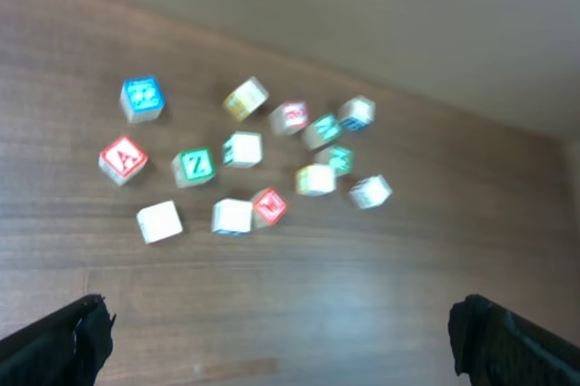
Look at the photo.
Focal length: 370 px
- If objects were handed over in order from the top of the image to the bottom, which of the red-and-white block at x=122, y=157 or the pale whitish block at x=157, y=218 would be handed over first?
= the red-and-white block
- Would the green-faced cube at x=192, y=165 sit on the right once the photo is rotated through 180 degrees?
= yes
